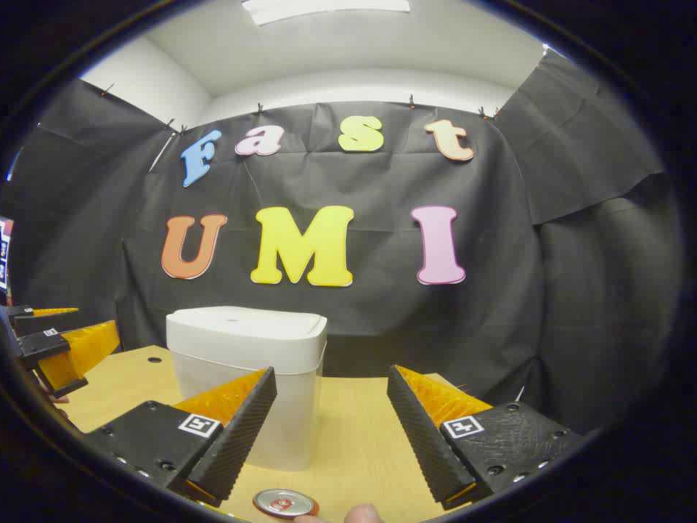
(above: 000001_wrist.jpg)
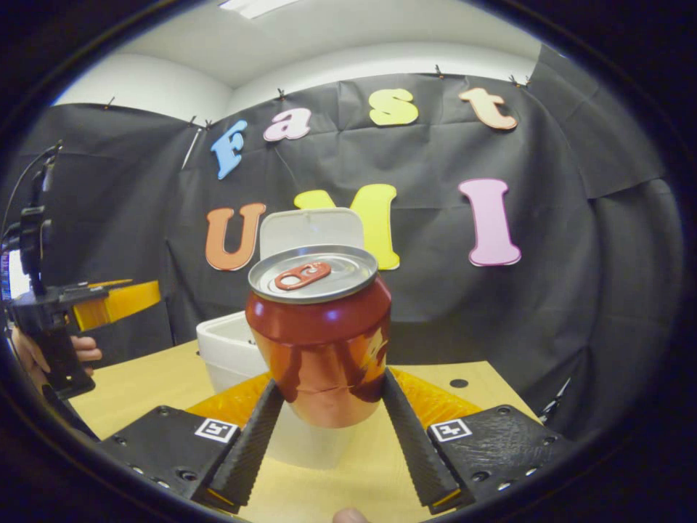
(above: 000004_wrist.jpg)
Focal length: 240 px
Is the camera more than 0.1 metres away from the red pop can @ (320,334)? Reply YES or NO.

NO

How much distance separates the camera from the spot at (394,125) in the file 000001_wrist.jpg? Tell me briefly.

The depth is 0.840 metres.

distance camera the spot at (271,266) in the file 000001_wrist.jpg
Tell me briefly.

0.748 metres or so.

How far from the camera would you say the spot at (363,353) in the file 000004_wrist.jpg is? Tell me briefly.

0.086 metres or so.

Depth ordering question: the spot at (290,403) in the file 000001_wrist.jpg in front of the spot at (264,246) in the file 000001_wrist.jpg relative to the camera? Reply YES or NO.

YES

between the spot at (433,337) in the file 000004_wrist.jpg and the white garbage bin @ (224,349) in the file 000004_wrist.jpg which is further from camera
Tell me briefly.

Probably the spot at (433,337) in the file 000004_wrist.jpg.

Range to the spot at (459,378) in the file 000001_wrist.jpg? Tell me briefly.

About 0.659 metres.

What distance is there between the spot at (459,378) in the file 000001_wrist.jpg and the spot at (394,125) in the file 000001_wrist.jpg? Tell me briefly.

It comes to 1.168 metres.

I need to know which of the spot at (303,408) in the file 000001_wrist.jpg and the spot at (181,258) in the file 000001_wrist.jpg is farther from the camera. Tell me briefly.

The spot at (181,258) in the file 000001_wrist.jpg is the farther one.

